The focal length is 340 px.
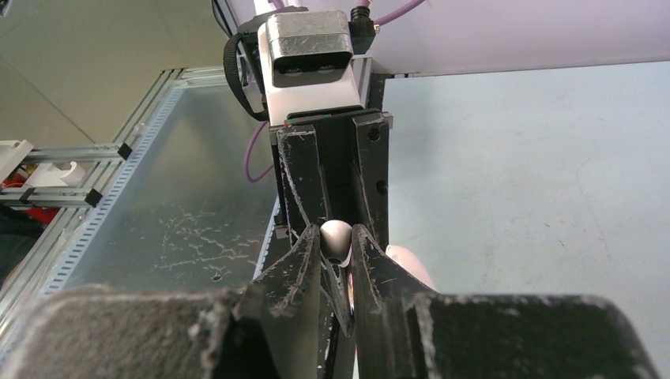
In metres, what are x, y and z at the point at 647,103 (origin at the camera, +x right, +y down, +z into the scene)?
(0.511, -0.142, 0.555)

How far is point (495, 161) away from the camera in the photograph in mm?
546

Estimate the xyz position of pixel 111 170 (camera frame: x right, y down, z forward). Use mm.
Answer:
(-481, -40, 716)

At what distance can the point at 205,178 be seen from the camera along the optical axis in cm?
64.9

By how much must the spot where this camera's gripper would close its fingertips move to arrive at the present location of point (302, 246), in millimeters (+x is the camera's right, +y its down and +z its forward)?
(-11, 1, -36)

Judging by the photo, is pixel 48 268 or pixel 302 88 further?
pixel 48 268

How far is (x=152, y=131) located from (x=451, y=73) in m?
0.676

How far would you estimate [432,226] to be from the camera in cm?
50.0

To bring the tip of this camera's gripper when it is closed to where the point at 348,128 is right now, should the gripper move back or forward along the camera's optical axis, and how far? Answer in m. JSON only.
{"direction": "forward", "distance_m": 0.060}

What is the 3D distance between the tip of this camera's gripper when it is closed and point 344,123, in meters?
0.082

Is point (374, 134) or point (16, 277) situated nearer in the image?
point (374, 134)

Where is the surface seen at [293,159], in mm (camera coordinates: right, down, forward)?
(-25, -18, 195)

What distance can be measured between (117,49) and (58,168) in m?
0.725

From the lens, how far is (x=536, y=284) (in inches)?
16.67

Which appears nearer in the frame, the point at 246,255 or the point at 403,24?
the point at 246,255

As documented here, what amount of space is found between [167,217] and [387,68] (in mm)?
567

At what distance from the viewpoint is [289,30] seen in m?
0.164

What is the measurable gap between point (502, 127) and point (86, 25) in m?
1.421

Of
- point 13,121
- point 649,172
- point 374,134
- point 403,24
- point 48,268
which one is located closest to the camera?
point 374,134

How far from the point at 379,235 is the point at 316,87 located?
99mm

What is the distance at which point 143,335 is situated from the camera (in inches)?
1.28

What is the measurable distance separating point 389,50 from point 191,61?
0.885 metres

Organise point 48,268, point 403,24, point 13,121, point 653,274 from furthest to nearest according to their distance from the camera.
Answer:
point 13,121, point 403,24, point 48,268, point 653,274

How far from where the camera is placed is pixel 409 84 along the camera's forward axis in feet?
2.308

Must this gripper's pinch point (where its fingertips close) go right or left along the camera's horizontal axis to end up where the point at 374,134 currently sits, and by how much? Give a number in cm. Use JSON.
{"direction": "right", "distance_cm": 2.3}

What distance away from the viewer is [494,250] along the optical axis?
459 millimetres

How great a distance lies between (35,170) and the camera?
0.759 meters
